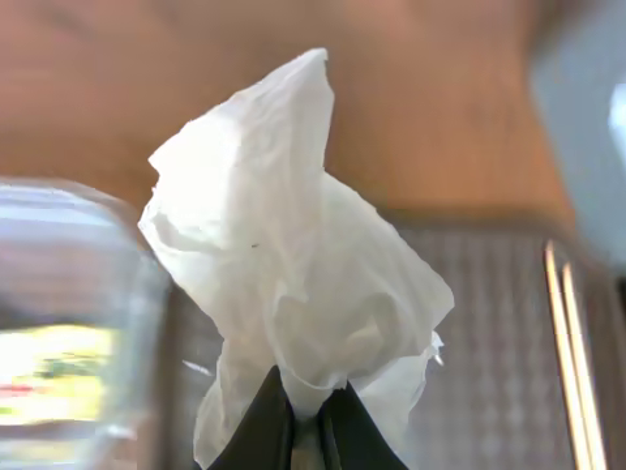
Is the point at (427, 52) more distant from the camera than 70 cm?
no
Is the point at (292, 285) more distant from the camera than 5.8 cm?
yes
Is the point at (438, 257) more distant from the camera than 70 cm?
no
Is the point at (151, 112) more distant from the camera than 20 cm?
yes
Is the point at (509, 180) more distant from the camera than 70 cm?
no
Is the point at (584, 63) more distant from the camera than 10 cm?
yes
